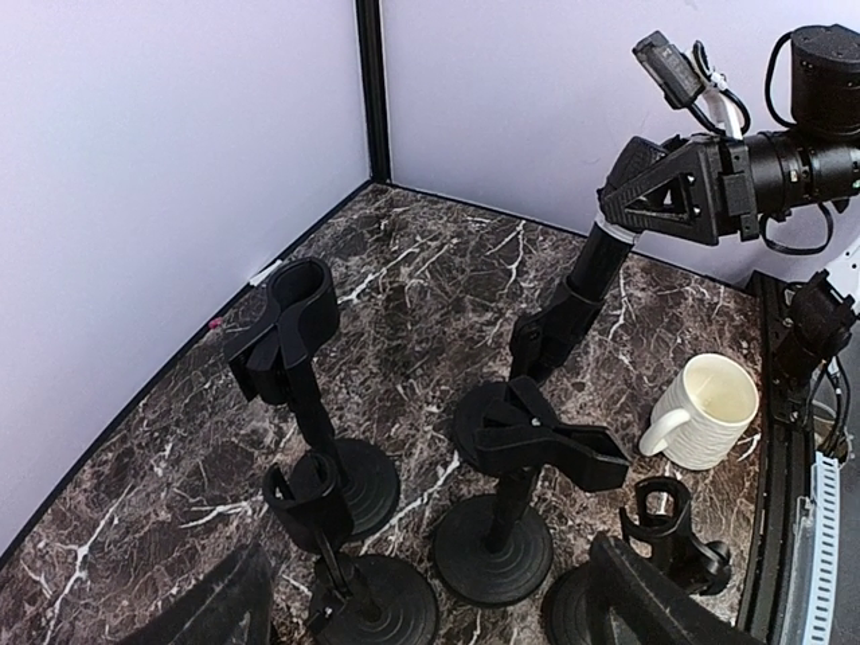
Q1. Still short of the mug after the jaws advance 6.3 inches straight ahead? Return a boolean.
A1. true

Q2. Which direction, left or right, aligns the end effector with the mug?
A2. right

